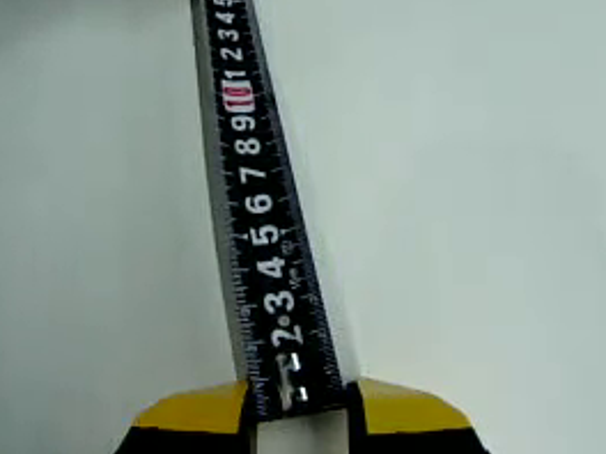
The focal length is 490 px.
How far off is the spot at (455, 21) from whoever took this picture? ~18.1 cm
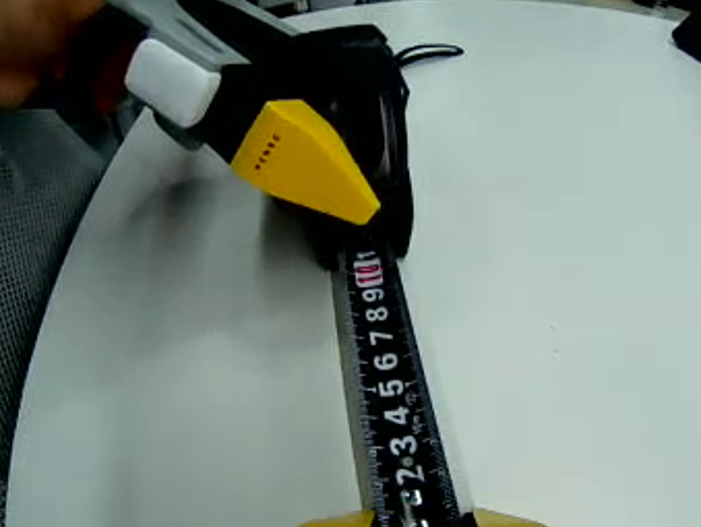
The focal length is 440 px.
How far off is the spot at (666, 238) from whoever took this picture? ~17.7 cm
